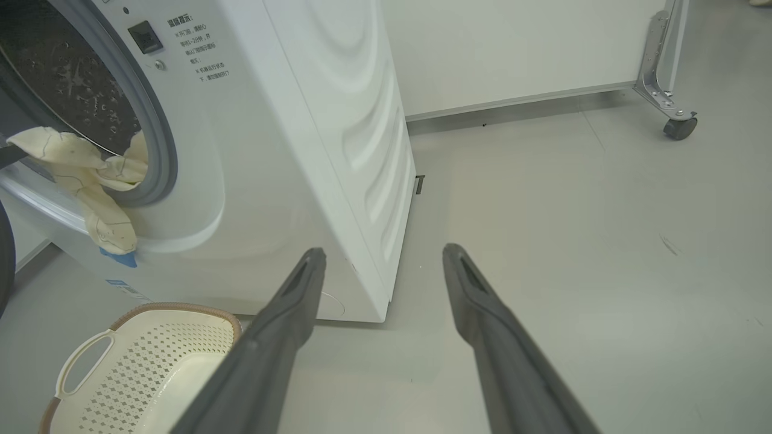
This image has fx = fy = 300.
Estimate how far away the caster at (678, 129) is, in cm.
64.8
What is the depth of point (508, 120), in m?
0.89
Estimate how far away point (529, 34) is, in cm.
72.8
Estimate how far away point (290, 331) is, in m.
0.08
